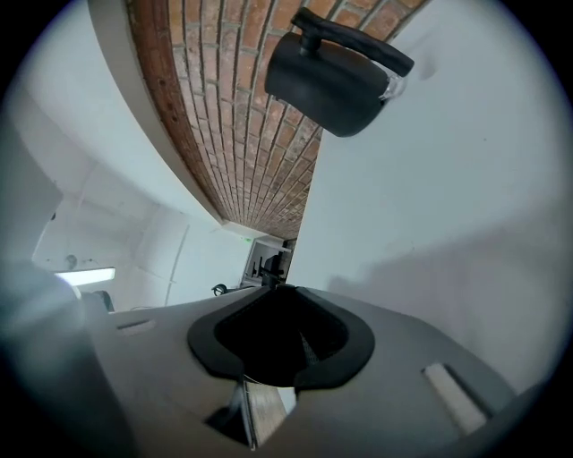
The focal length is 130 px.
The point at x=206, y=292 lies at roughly 2.3 m from the camera.
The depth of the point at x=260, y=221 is 1.8 m.
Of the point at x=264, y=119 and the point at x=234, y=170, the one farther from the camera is the point at x=234, y=170.
